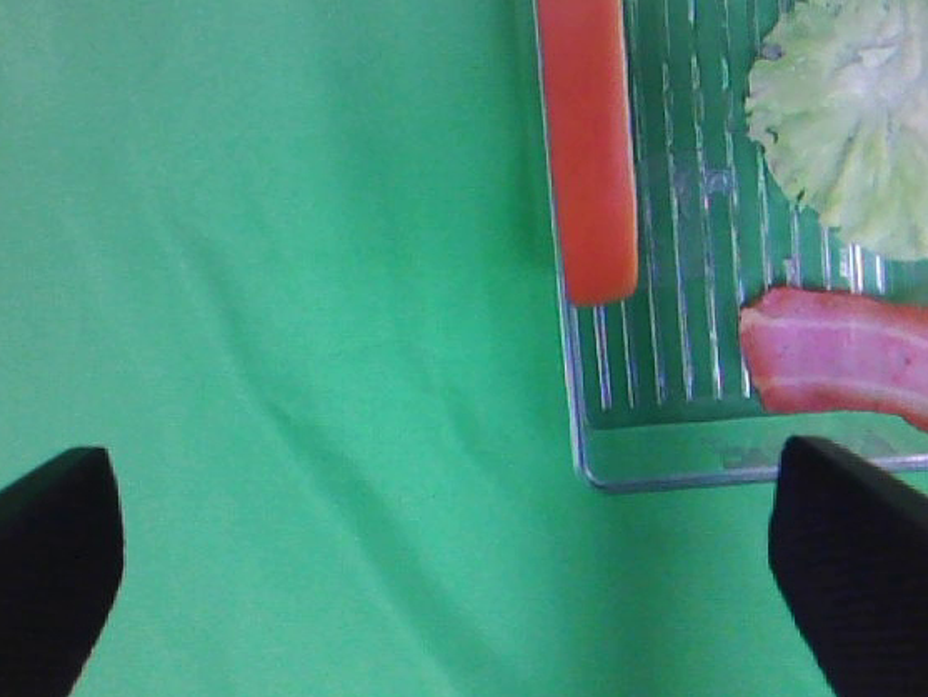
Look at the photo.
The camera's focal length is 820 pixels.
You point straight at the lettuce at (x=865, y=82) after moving 15.6 centimeters to the right and 3.4 centimeters up.
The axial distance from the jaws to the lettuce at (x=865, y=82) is 20.5 centimeters.
